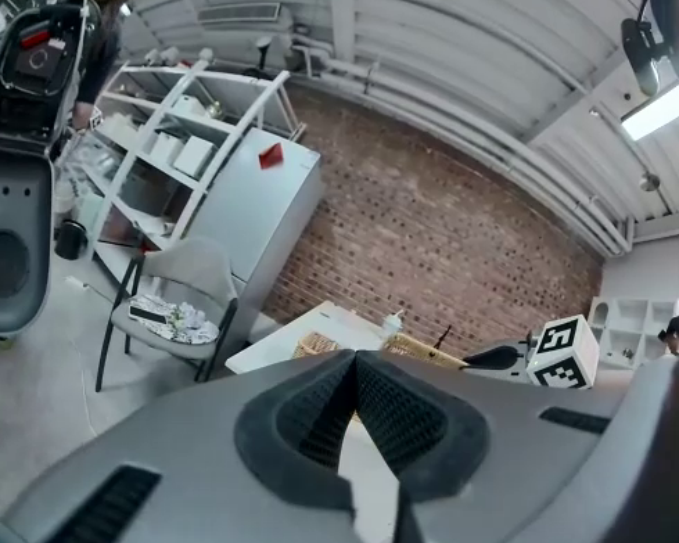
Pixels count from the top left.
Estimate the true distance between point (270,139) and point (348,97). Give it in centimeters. around 125.5 cm
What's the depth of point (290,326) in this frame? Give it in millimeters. around 706 mm
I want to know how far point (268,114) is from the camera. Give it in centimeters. around 146.0 cm
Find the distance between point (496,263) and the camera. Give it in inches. around 64.0 in
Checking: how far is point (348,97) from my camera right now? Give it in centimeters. around 172.1 cm
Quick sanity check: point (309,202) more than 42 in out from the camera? yes
